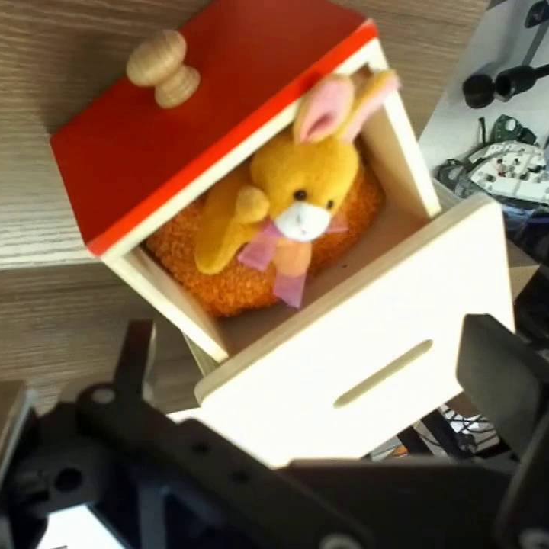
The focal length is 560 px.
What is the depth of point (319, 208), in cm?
20.2
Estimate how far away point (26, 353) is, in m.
0.340
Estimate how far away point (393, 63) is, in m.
0.304
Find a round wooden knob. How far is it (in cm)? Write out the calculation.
Location: (155, 63)
Opposite edges: (141, 43), (192, 94)
Size in pixels = sqrt((192 - 141)^2 + (94 - 43)^2) = 72 px
Physical size: about 2.6 cm
Distance = focal length * physical size / size in pixels = 560 * 2.6 / 72 = 20.2 cm
